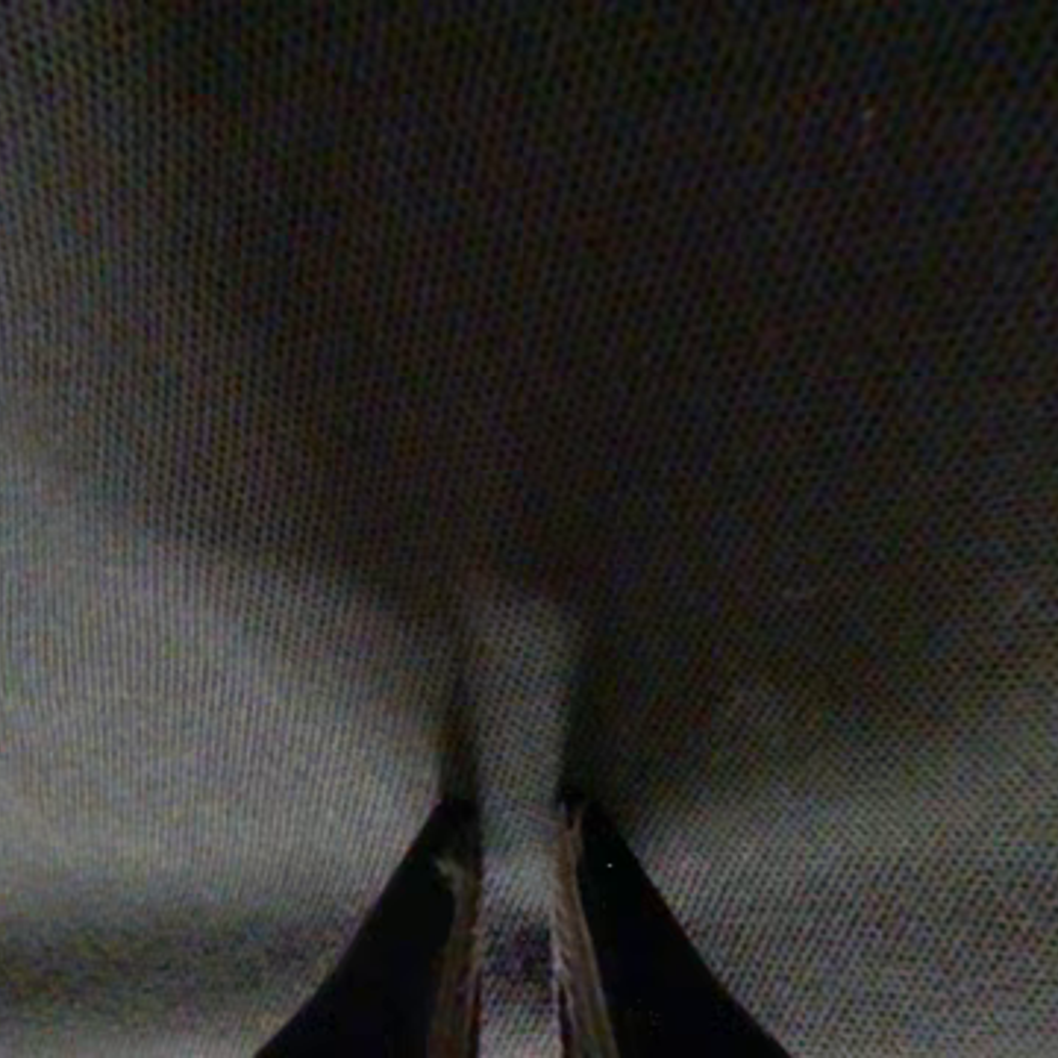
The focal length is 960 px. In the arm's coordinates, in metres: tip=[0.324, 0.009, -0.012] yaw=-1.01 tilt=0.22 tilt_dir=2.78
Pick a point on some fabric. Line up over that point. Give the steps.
Fabric: at (318, 421)
Where the gripper would land: (514, 864)
Gap right in the image ≈ -0.015 m
Gap up in the image ≈ 0.047 m
Image right, in the arm's axes = (cos(yaw), sin(yaw)) = (cos(-1.01), sin(-1.01)) = (0.532, -0.847)
Image up, in the arm's axes = (-sin(yaw), cos(yaw)) = (0.847, 0.532)
Move = gap right * image right + gap up * image up = -0.015 * (0.532, -0.847) + 0.047 * (0.847, 0.532) = (0.032, 0.038) m
Goal = tip + move = (0.324, 0.009) + (0.032, 0.038) = (0.356, 0.047) m
Distance to move = sqrt(0.032^2 + 0.038^2) = 0.050 m
Lined up already (within 0.02 m)? 0.050 >= 0.02, so no
